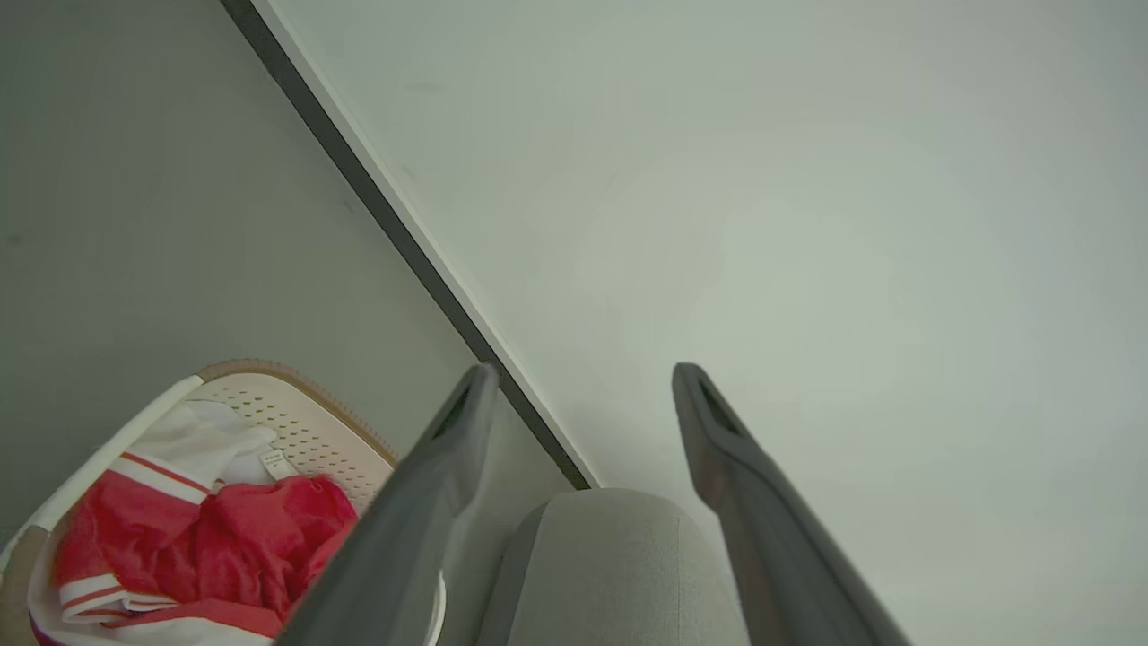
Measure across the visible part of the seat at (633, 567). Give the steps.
Physical size ≈ 33.7 cm
Edges: (501, 567), (717, 567)
Apparent size = 717 - 501 = 216 px
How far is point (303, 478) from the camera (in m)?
0.434
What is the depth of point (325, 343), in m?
0.570
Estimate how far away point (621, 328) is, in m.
0.756
